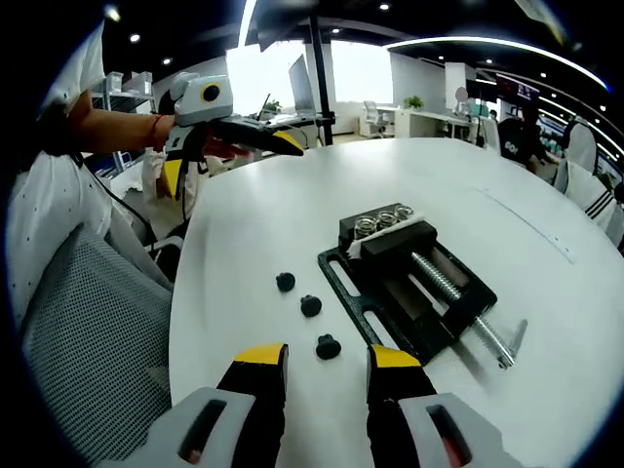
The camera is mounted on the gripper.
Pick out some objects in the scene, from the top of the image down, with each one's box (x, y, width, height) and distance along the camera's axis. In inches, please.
- computer monitor: [289, 55, 27, 59]; 25.0 in
- black knob: [203, 85, 17, 17]; 6.8 in
- green potted plant: [404, 96, 19, 13]; 120.5 in
- white office chair: [364, 100, 27, 38]; 140.2 in
- green potted plant: [263, 100, 19, 15]; 98.1 in
- white desk: [377, 105, 94, 32]; 118.1 in
- metal spring: [394, 205, 19, 16]; 7.6 in
- metal spring: [377, 211, 21, 18]; 7.6 in
- metal spring: [354, 215, 23, 25]; 7.4 in
- black knob: [276, 272, 19, 20]; 7.7 in
- black knob: [300, 294, 22, 24]; 6.8 in
- black knob: [316, 334, 25, 26]; 5.5 in

